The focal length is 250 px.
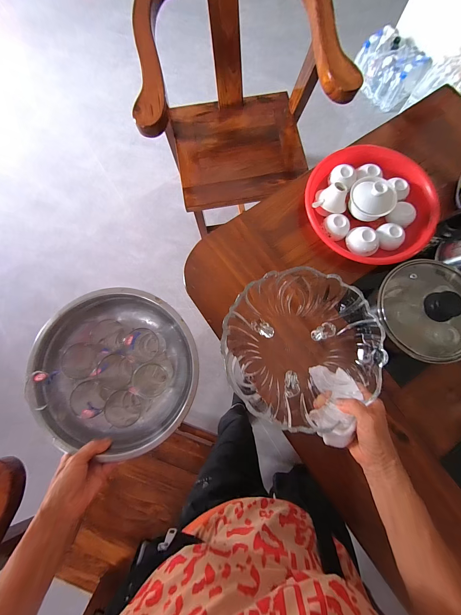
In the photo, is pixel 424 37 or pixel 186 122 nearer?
pixel 186 122

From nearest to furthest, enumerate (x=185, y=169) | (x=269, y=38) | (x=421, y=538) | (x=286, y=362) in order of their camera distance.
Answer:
(x=421, y=538) → (x=286, y=362) → (x=185, y=169) → (x=269, y=38)

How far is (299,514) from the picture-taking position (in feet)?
1.246

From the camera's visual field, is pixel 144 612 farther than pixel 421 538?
No

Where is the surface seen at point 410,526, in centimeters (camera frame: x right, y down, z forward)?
(20.9, 25.5, 29.7)

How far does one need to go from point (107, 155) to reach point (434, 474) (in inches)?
72.96

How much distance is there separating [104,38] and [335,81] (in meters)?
1.960

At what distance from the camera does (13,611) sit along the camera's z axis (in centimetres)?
27.1

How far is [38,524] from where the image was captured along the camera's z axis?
12.32 inches

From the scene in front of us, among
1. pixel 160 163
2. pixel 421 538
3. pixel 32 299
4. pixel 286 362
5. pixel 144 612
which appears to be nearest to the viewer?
pixel 144 612

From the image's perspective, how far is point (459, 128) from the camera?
585 mm

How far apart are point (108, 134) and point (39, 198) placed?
0.535 meters

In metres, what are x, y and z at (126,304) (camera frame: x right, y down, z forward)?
(-0.184, -0.006, 0.451)

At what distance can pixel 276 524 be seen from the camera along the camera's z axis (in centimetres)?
35.1

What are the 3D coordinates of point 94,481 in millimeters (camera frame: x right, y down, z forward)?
(-199, 255, 372)

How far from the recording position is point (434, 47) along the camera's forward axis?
1.236 meters

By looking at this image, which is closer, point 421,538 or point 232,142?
point 421,538

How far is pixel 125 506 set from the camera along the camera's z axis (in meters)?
0.703

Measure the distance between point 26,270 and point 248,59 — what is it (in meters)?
1.877

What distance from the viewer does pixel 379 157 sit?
52.5 cm

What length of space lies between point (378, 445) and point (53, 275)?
1479 millimetres

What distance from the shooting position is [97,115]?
1.535 metres

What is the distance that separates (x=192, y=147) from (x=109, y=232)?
639mm
